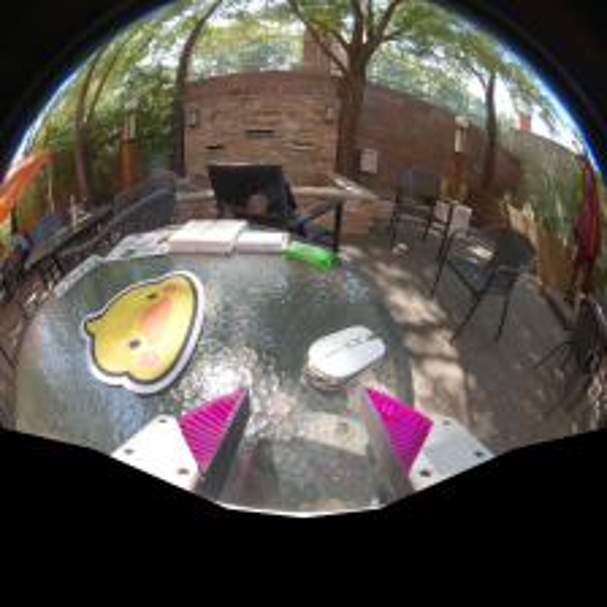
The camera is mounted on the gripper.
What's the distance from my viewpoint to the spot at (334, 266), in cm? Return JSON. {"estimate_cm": 44.2}
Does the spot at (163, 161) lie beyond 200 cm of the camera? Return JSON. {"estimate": true}
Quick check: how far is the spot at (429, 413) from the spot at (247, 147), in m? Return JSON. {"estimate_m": 4.112}
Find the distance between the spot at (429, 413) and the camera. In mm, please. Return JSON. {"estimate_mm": 937}
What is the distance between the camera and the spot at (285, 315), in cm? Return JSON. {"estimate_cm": 32.9}
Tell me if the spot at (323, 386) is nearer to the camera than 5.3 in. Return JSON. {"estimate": false}
